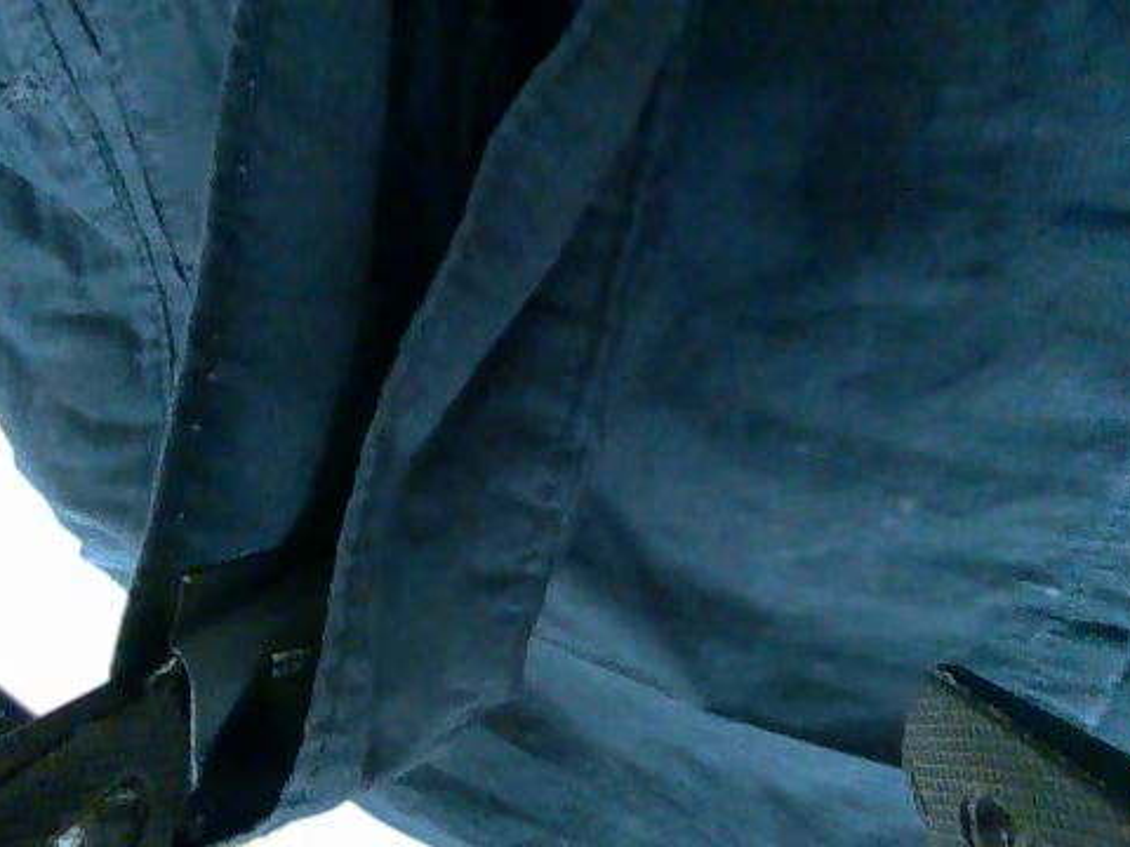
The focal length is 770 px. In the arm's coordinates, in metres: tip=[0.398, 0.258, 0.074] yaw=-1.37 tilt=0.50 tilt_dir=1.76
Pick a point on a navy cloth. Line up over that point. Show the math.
Navy cloth: at (714, 337)
Where the gripper would land: (735, 456)
Gap right in the image ~ -0.006 m
Gap up in the image ~ 0.025 m
Image right, in the arm's axes = (cos(yaw), sin(yaw)) = (cos(-1.37), sin(-1.37)) = (0.199, -0.980)
Image up, in the arm's axes = (-sin(yaw), cos(yaw)) = (0.980, 0.199)
Move = gap right * image right + gap up * image up = -0.006 * (0.199, -0.980) + 0.025 * (0.980, 0.199) = (0.023, 0.011) m
New position = tip + move = (0.398, 0.258) + (0.023, 0.011) = (0.421, 0.269) m
Distance to move = sqrt(0.023**2 + 0.011**2) = 0.025 m
Lined up already (within 0.02 m)? 0.025 >= 0.02, so no
